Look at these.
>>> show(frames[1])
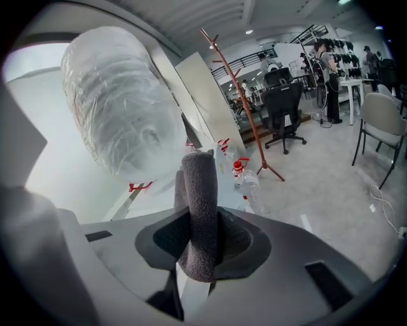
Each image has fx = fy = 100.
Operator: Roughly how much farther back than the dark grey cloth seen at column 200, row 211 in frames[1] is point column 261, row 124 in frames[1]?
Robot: Depth difference is 193.2 centimetres.
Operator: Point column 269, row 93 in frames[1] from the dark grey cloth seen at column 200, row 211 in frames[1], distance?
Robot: Estimated: 124.1 centimetres.
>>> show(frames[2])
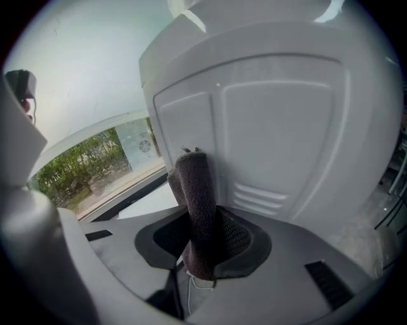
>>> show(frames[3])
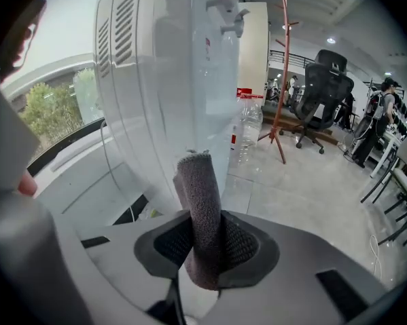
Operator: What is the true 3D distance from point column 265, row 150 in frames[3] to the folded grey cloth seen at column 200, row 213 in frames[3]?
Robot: Approximately 105.5 centimetres.
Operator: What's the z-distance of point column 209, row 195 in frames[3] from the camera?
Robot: Point column 209, row 195 in frames[3] sits about 9.3 centimetres away.
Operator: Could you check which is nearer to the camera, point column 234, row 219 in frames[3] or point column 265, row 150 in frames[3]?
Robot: Point column 234, row 219 in frames[3] is in front.
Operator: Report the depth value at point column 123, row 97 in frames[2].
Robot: The camera is 34.8 centimetres from point column 123, row 97 in frames[2].
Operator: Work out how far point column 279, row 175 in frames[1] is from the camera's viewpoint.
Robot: Point column 279, row 175 in frames[1] sits about 98.3 centimetres away.
